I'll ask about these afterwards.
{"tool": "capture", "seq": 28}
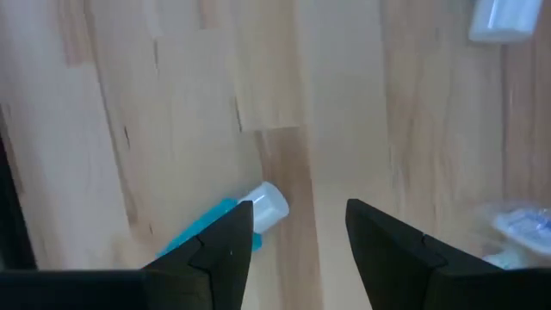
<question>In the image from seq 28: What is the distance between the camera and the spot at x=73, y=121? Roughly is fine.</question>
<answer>Depth: 8 inches.</answer>
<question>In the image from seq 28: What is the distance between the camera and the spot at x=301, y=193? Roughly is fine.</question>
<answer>Around 6 inches.</answer>
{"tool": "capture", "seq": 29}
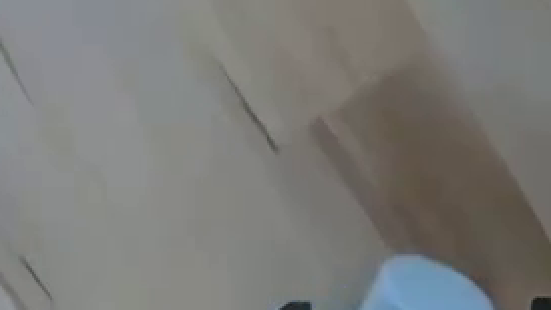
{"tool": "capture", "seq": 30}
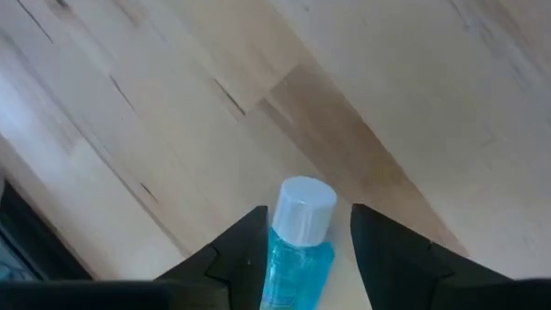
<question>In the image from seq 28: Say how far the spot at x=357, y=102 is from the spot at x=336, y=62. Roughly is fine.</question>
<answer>It's about 1 inch.</answer>
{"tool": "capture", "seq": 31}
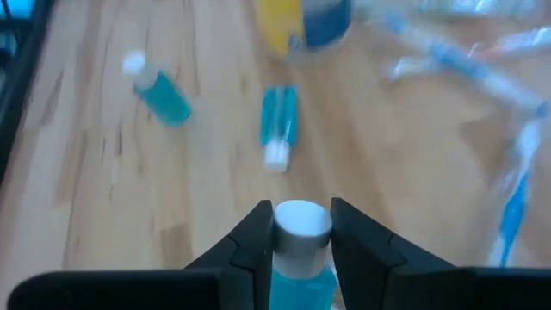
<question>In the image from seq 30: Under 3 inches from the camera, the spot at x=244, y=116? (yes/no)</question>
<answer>no</answer>
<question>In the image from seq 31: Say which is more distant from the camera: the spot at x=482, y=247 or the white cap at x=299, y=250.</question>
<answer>The spot at x=482, y=247 is farther.</answer>
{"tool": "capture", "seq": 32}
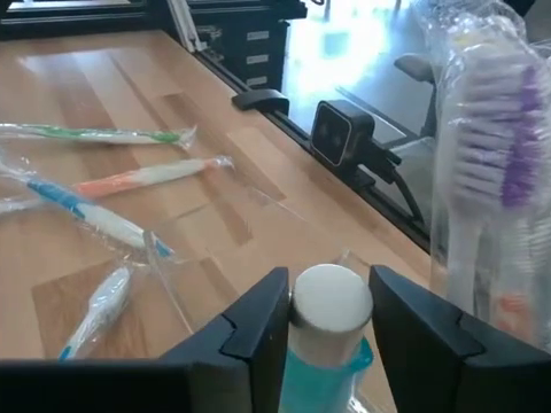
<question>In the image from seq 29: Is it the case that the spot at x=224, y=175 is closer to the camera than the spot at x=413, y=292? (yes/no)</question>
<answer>no</answer>
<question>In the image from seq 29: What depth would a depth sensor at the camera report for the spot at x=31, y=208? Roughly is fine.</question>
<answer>That's 7 inches.</answer>
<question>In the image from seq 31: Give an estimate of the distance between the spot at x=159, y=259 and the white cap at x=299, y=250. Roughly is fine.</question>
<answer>Approximately 8 inches.</answer>
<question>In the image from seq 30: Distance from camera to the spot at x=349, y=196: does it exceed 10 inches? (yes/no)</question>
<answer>no</answer>
